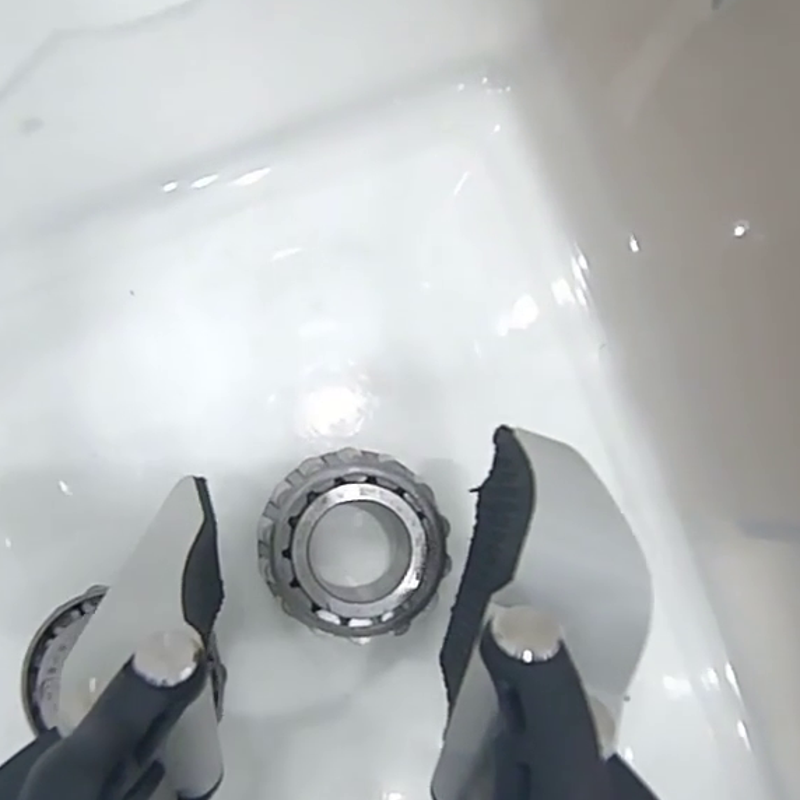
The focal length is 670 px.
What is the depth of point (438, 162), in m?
0.139
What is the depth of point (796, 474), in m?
0.108
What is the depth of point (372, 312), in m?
0.140
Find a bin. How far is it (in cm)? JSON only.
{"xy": [705, 195], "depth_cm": 10.4}
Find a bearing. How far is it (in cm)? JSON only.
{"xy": [354, 561], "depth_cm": 13.5}
